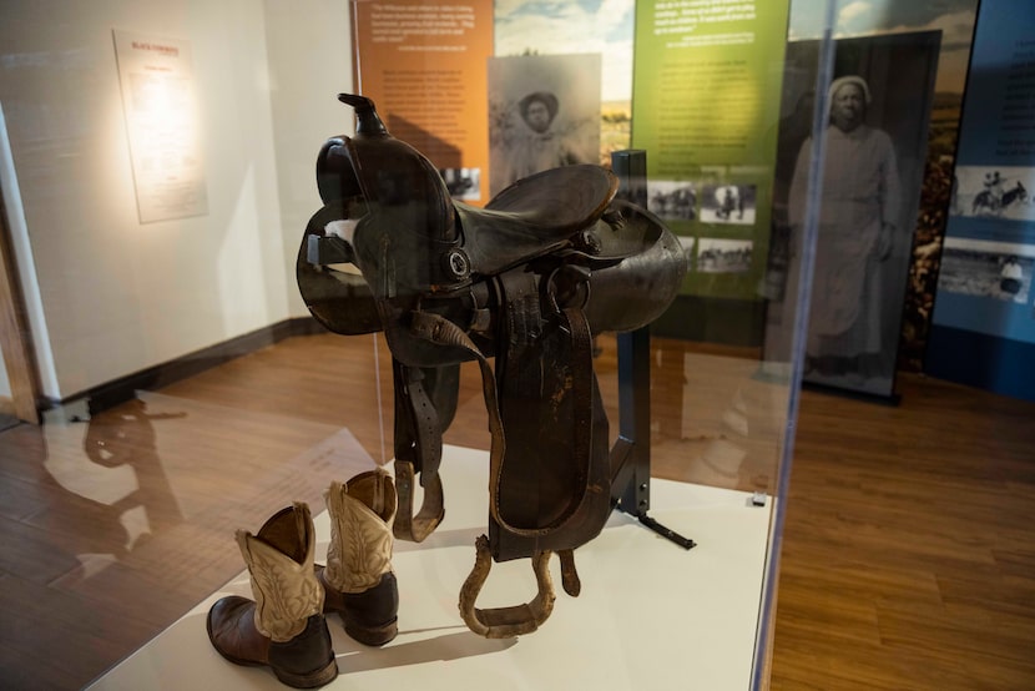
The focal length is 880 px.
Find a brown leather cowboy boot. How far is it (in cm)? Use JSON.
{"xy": [278, 605], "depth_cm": 142.7}
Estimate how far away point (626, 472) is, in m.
1.974
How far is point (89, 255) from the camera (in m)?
1.673
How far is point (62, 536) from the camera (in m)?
1.797
